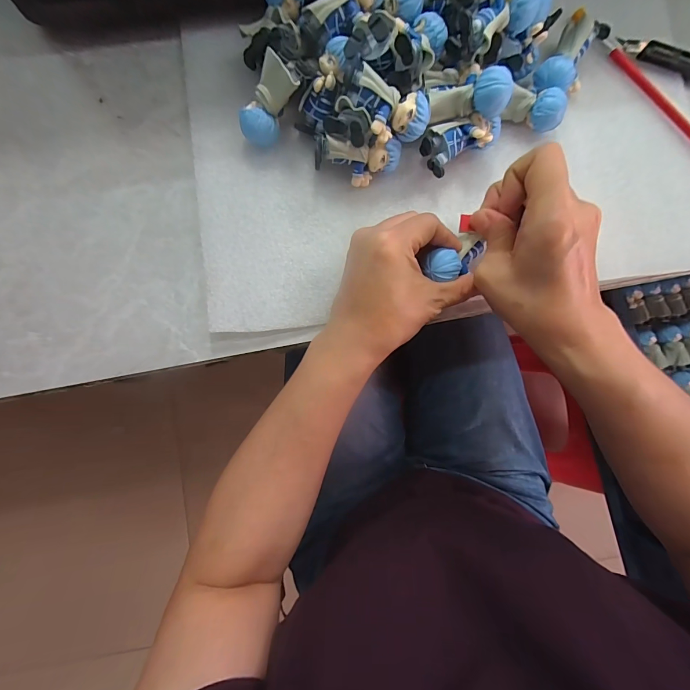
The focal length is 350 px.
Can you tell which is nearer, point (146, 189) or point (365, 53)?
point (365, 53)

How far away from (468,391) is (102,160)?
1.362 feet

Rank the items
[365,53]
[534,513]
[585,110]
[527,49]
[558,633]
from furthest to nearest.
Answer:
[534,513]
[585,110]
[527,49]
[365,53]
[558,633]

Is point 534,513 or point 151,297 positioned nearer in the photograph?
point 151,297

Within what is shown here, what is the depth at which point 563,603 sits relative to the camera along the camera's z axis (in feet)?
0.61

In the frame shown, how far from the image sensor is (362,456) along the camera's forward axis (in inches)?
16.46

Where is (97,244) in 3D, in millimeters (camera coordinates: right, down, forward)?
(-186, -75, 265)

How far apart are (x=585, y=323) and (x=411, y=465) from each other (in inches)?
10.77

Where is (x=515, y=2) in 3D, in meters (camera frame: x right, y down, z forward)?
(0.111, -0.224, 0.231)

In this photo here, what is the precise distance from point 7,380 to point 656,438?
0.43 meters

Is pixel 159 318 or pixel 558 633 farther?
pixel 159 318

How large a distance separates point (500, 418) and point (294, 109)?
1.238ft

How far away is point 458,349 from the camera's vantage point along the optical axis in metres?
0.43

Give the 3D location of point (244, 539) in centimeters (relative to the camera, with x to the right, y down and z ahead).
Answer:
(-6.3, 12.2, 22.2)

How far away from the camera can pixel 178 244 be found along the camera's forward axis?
10.46 inches

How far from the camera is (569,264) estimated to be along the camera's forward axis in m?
0.19

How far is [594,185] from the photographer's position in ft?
0.94

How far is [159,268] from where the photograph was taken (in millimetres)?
264

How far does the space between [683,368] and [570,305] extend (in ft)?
1.41

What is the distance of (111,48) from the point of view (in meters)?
0.28

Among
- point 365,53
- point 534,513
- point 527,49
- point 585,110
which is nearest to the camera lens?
point 365,53

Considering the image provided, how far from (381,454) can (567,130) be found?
0.36 metres

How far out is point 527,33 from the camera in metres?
0.25
